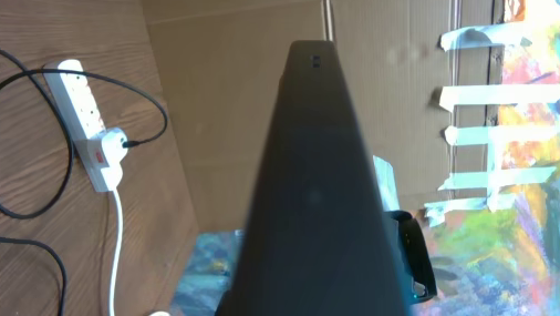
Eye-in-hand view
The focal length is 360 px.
Prompt: How far does the spot at column 89, row 12 lie from the point of view of this shot?
[A] 63.2 cm
[B] 36.8 cm
[C] 21.5 cm
[D] 108.4 cm
Response: [A] 63.2 cm

Prompt: I wonder if the spot at column 83, row 305 is further away from the camera than the spot at column 170, row 79.
[A] No
[B] Yes
Response: [A] No

Prompt: how far away is the spot at column 408, row 36 from the camera in this shot
[A] 87.1 cm
[B] 178.5 cm
[C] 124.7 cm
Response: [A] 87.1 cm

Prompt: Guess how far the spot at column 195, row 103 is from the lens.
[A] 282.7 cm
[B] 136.6 cm
[C] 196.5 cm
[D] 95.0 cm
Response: [D] 95.0 cm

Prompt: What's the front-to-back distance from the spot at column 424, row 154 to the spot at column 448, row 295, relative to the camera?
[A] 19.0 cm
[B] 40.6 cm
Response: [A] 19.0 cm

Prompt: how far is the spot at column 448, row 295 from the spot at column 195, row 103 in real life
[A] 182.0 cm
[B] 327.4 cm
[C] 101.2 cm
Response: [C] 101.2 cm

